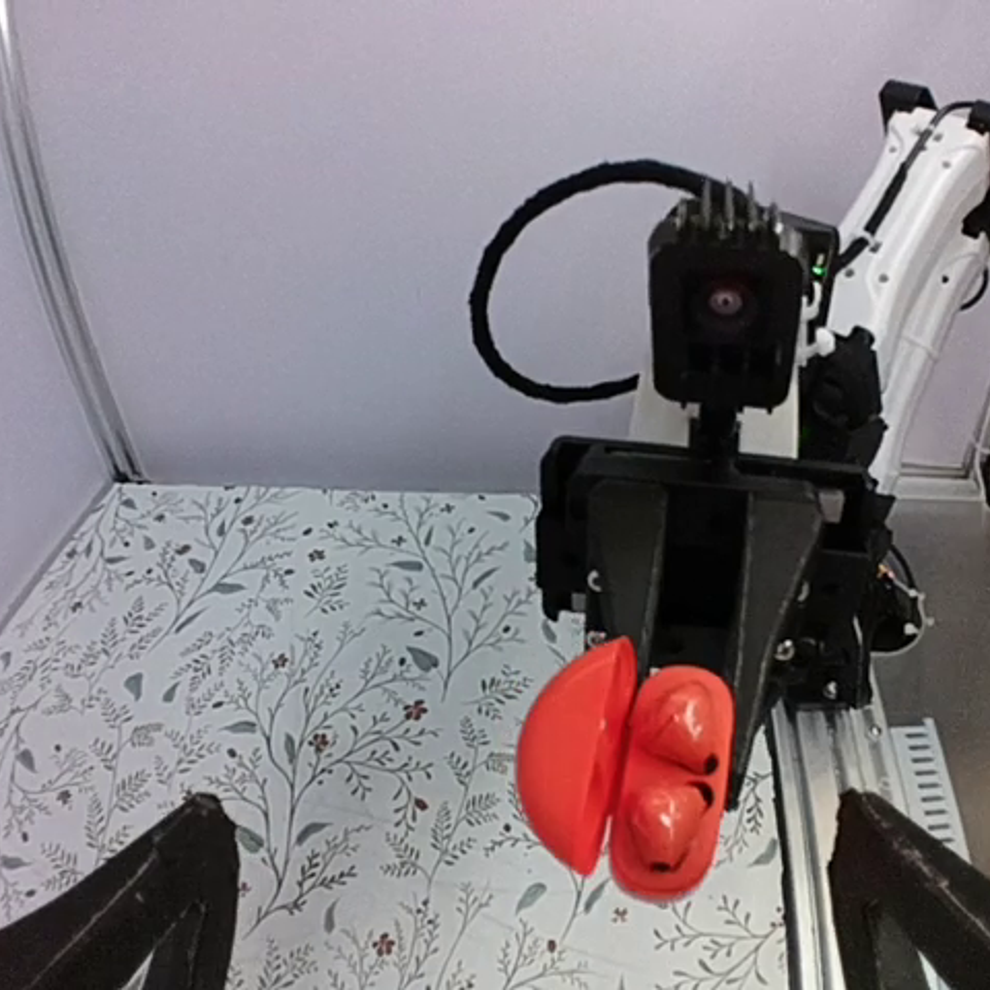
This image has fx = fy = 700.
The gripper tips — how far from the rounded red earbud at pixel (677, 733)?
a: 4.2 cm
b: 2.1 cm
a

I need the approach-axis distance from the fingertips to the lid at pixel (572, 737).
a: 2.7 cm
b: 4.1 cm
a

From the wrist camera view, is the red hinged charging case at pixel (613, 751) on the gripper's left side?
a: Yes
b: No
b

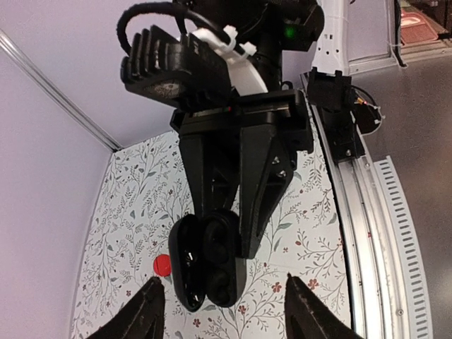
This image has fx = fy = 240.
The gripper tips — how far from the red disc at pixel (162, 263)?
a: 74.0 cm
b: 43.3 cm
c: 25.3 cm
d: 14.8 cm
b

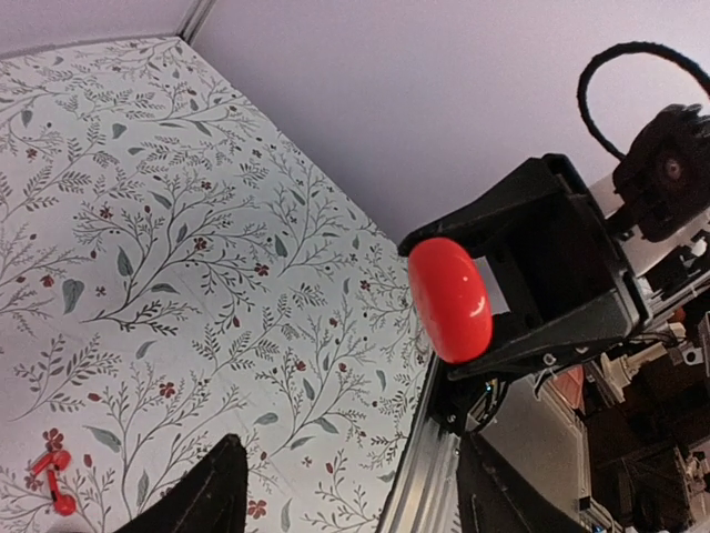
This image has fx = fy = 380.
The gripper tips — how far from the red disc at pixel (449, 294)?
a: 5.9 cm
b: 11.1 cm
a

